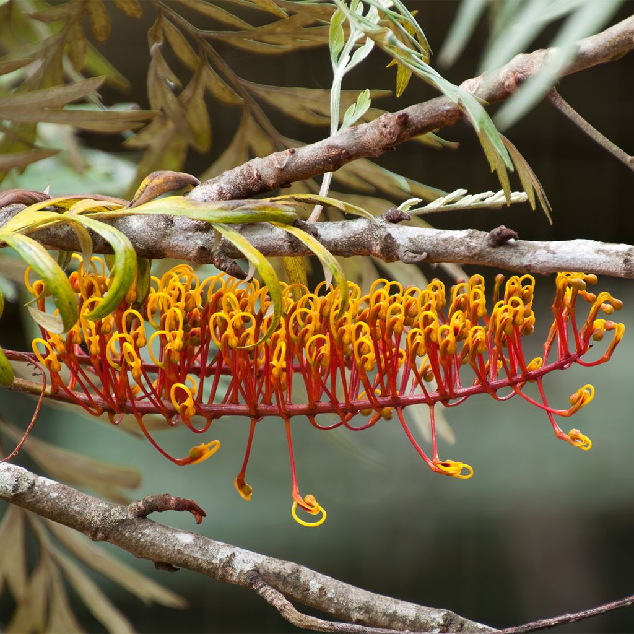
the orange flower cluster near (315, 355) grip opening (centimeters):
5.1
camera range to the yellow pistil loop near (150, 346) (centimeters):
23.9
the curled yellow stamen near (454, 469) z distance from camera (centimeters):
23.9
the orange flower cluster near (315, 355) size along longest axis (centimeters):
12.4
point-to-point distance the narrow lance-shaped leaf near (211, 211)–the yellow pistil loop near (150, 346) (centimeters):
3.8
